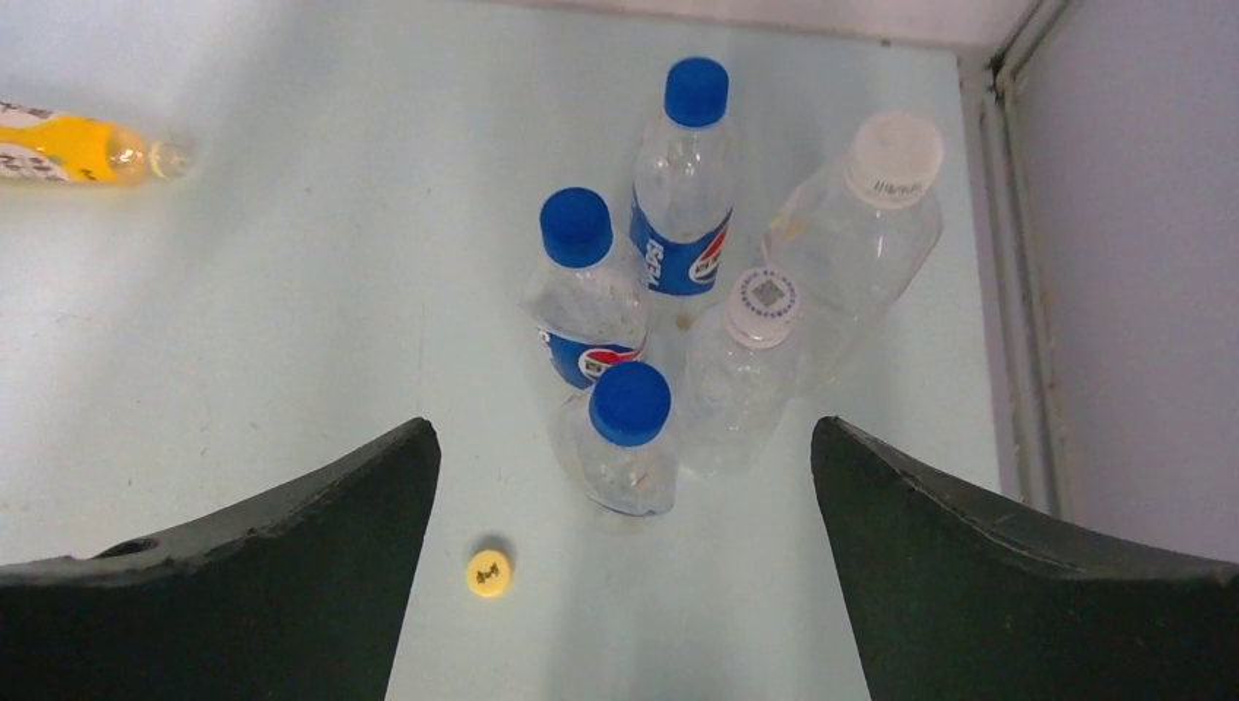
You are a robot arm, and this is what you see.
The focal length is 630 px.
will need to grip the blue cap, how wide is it 28 mm
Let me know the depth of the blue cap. 225 mm
